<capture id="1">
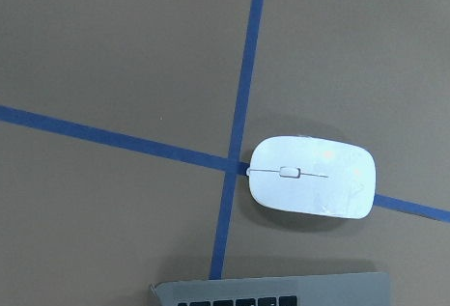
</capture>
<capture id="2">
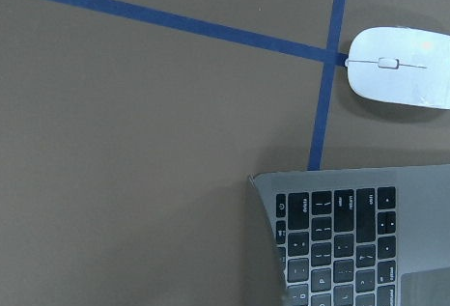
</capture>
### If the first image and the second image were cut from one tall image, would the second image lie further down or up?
down

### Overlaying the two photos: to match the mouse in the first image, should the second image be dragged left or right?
left

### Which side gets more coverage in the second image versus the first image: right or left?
left

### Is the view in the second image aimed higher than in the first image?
no

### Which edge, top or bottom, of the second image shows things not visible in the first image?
bottom

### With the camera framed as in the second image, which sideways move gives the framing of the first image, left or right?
right

